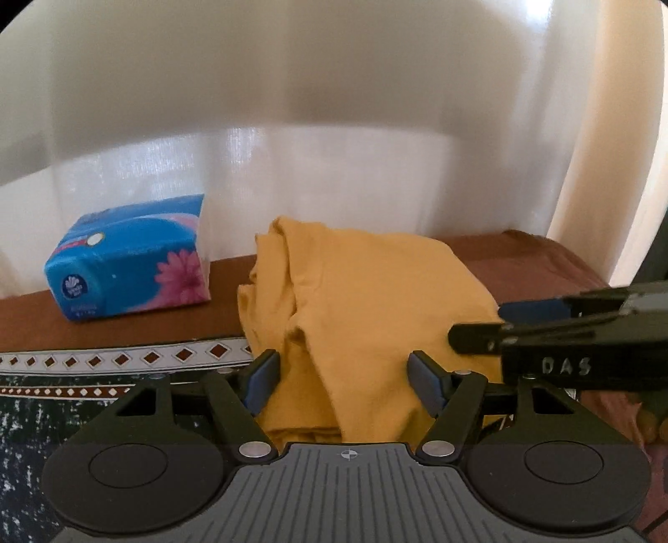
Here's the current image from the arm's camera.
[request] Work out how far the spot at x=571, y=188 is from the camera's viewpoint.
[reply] 39.1 centimeters or so.
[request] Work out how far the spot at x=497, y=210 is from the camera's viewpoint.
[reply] 36.8 centimeters or so.
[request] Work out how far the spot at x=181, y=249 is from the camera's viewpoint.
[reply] 19.0 centimeters or so.
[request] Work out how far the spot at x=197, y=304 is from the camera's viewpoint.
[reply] 22.6 centimeters or so.
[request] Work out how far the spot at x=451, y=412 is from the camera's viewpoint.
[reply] 7.4 centimeters or so.
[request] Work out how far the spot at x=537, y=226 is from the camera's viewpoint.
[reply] 42.4 centimeters or so.
